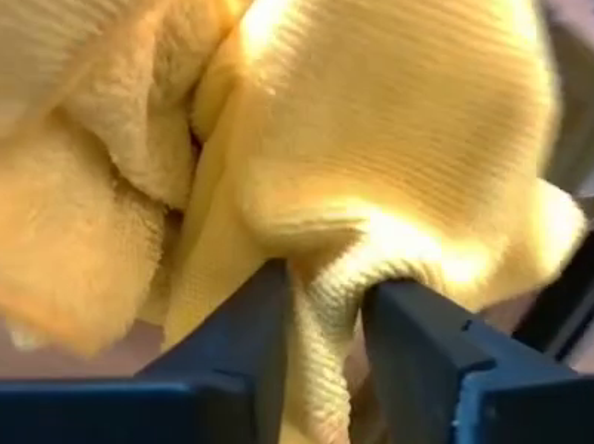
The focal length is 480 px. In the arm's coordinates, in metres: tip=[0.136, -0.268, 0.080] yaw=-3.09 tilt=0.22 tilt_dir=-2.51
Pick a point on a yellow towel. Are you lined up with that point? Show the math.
Yellow towel: pixel (27, 54)
Spot straight below the gripper: (330, 277)
Error right in the image ≈ -0.059 m
Error up in the image ≈ 0.048 m
Image right, in the arm's axes = (cos(yaw), sin(yaw)) = (cos(-3.09), sin(-3.09)) = (-0.999, -0.052)
Image up, in the arm's axes = (-sin(yaw), cos(yaw)) = (0.052, -0.999)
Move = error right · image right + error up · image up = -0.059 · (-0.999, -0.052) + 0.048 · (0.052, -0.999) = (0.061, -0.045) m
Goal = tip + move = (0.136, -0.268) + (0.061, -0.045) = (0.197, -0.313) m
Length of the move = √(0.061² + (-0.045)²) = 0.076 m
Lined up (within 0.02 m)? 0.076 ≥ 0.02, so no
